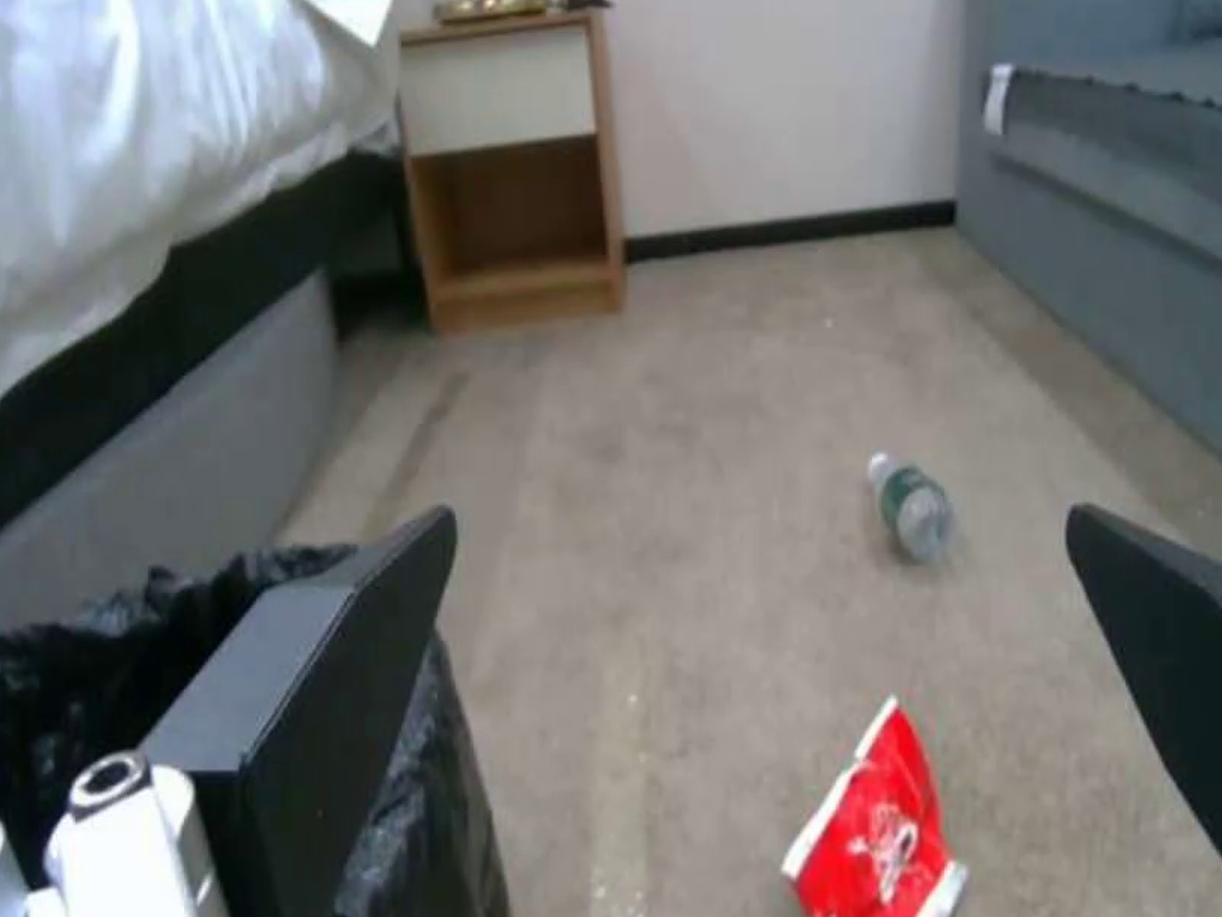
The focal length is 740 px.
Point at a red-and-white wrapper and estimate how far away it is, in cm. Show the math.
Pixel: (877, 857)
Opposite edges: (823, 801), (961, 892)
Size in pixels = sqrt((961 - 823)**2 + (892 - 801)**2) = 165 px
True size ~ 11.3 cm
Distance from the camera = focal length * true size / size in pixels = 740 * 11.3 / 165 = 50.7 cm
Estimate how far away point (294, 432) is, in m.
1.06
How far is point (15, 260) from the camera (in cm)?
57.9
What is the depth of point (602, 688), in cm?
71.0
